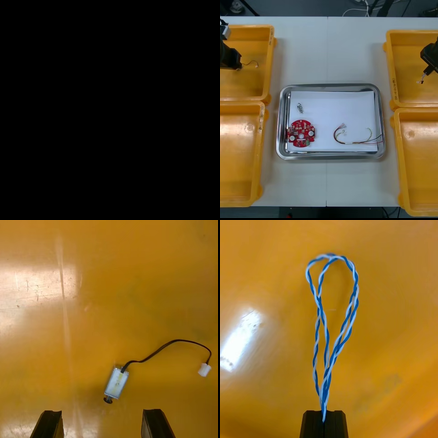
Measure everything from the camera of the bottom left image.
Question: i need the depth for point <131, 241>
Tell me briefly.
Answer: Close to 12.1 cm.

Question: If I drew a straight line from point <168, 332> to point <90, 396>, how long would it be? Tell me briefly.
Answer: roughly 7.6 cm

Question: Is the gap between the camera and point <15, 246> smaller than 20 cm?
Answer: Yes

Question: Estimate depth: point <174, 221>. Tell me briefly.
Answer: 12.0 cm or so.

